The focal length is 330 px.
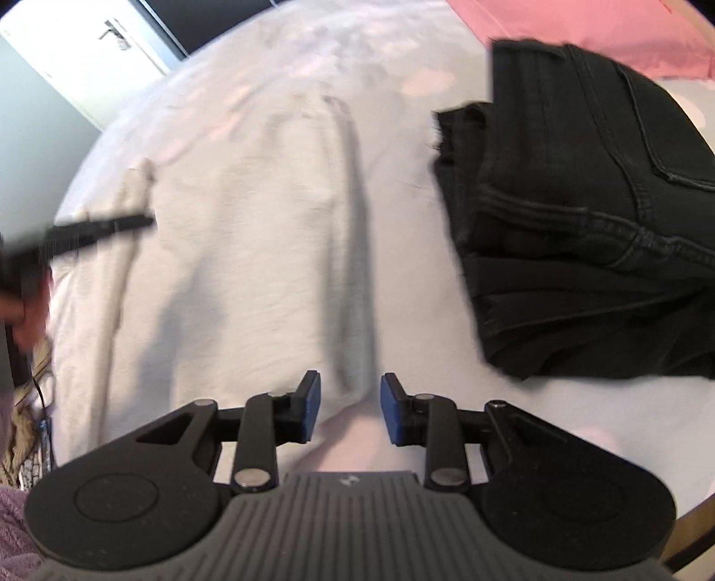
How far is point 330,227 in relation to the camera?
0.299 metres

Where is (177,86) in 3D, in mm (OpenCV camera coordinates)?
(-613, -749, 879)

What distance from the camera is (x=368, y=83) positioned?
0.420m

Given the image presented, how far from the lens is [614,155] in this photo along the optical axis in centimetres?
14.7

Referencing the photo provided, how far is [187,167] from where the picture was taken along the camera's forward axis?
1.642 ft

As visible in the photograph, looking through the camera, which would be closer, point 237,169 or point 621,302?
point 621,302

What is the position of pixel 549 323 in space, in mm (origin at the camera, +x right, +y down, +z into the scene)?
(121, 14, 182)

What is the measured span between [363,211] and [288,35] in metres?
0.734

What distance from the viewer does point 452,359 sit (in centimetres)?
23.4

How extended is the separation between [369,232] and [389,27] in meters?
0.518

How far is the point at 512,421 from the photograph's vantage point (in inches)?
3.11

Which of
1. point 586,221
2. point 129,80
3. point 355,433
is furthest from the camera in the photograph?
point 129,80

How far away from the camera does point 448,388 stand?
0.227m

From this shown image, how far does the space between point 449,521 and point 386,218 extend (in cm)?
28.3

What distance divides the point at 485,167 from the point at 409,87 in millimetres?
300

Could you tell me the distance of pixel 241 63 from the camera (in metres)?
0.692

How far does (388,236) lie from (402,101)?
0.709ft

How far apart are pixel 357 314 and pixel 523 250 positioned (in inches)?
5.64

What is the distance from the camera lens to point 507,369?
0.668 feet

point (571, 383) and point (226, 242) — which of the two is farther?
point (226, 242)

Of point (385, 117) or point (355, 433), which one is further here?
point (385, 117)

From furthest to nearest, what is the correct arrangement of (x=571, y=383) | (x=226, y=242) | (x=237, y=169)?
(x=237, y=169) > (x=226, y=242) > (x=571, y=383)

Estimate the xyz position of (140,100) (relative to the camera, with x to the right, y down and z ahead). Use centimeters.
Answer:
(-94.6, -89.4, 108.0)
